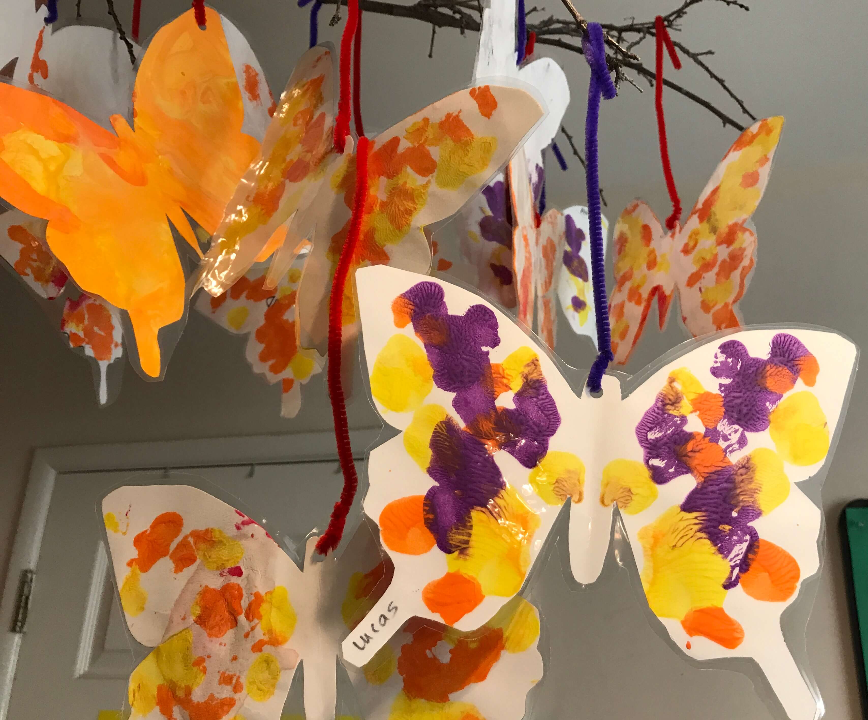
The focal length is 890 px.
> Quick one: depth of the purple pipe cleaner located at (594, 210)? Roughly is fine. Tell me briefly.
It's roughly 41 centimetres from the lens.
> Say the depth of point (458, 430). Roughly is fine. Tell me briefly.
Roughly 37 centimetres.
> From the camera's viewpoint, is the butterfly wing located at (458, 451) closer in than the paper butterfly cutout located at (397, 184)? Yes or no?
yes
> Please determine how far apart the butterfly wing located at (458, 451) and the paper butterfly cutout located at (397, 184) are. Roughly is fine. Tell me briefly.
approx 14 centimetres
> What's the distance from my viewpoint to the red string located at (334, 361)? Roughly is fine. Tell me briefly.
Estimated at 40 centimetres.
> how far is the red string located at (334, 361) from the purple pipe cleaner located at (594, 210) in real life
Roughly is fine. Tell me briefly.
My estimate is 14 centimetres.
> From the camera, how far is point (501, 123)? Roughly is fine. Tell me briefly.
About 41 centimetres from the camera.
